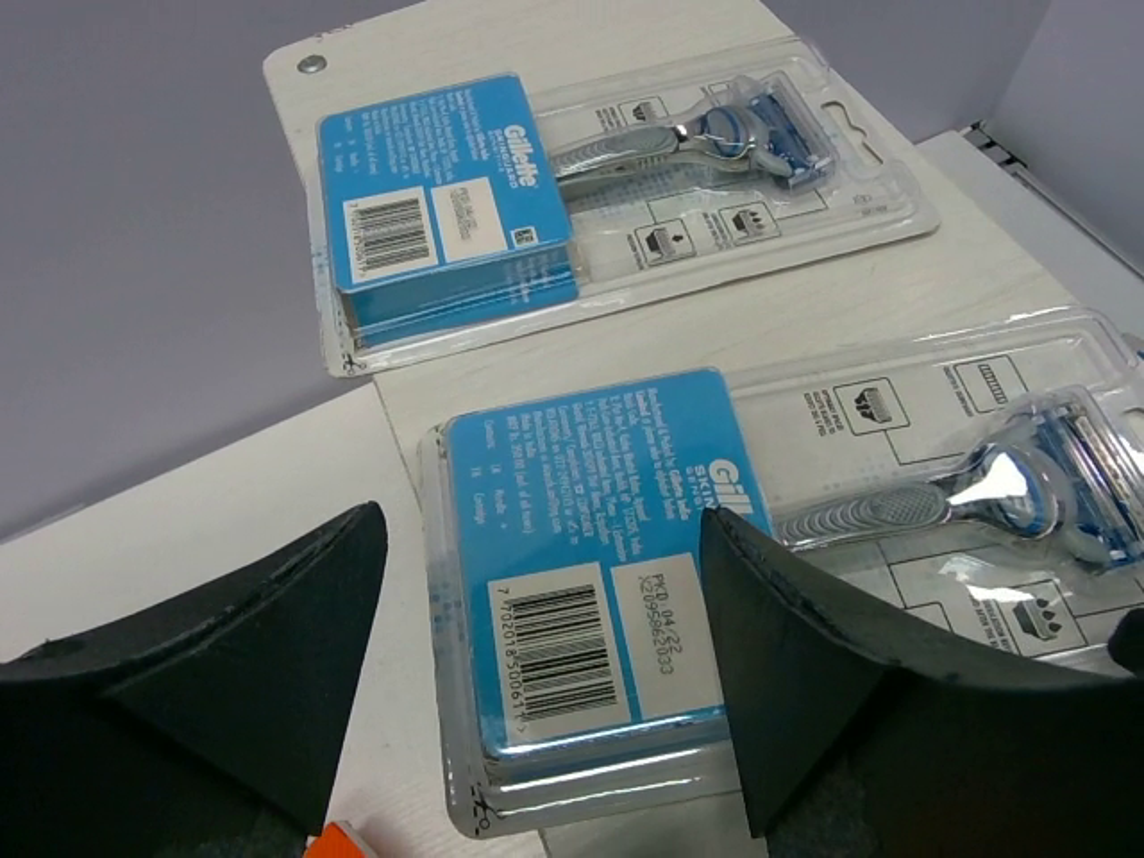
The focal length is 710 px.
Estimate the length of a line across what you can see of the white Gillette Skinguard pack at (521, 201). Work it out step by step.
Actual size ≈ 19.3 cm
Edge pixels: (313, 251), (861, 122)
Size in pixels = sqrt((861 - 313)^2 + (251 - 122)^2) = 563 px
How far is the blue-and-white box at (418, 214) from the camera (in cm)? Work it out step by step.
Actual size ≈ 6.9 cm
Edge pixels: (327, 236), (554, 183)
Size in pixels = sqrt((554 - 327)^2 + (236 - 183)^2) = 233 px
Distance = focal length * actual size / size in pixels = 710 * 6.9 / 233 = 21.0 cm
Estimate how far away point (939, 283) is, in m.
0.21
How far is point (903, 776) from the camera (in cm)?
6.1
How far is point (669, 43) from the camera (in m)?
0.27
